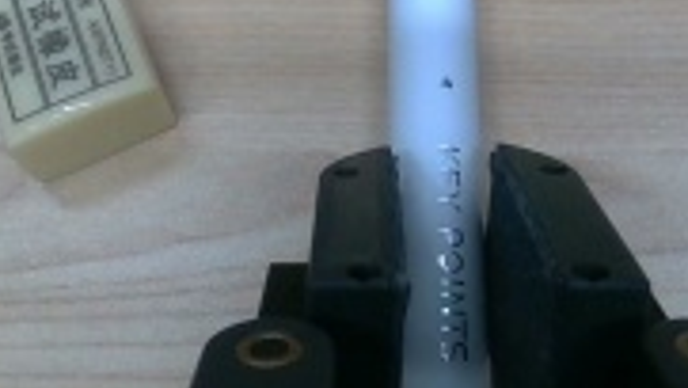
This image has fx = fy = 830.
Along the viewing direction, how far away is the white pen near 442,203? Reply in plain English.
About 9.5 centimetres.

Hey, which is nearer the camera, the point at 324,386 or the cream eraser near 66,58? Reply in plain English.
That would be the point at 324,386.

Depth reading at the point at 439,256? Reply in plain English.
Depth: 9.3 centimetres.

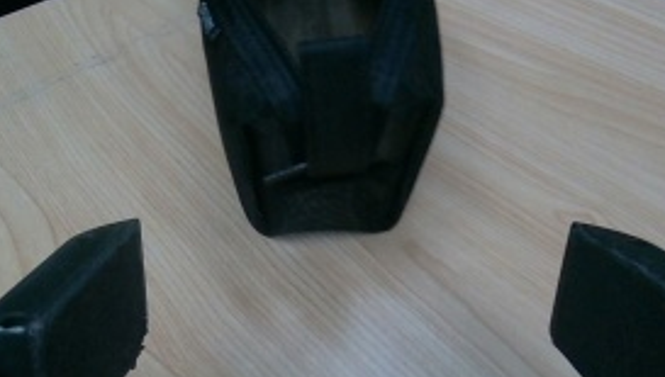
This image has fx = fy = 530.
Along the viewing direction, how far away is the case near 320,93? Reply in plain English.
About 14.7 centimetres.

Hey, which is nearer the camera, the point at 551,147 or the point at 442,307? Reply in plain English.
That would be the point at 442,307.

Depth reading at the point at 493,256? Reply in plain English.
Depth: 19.7 centimetres.

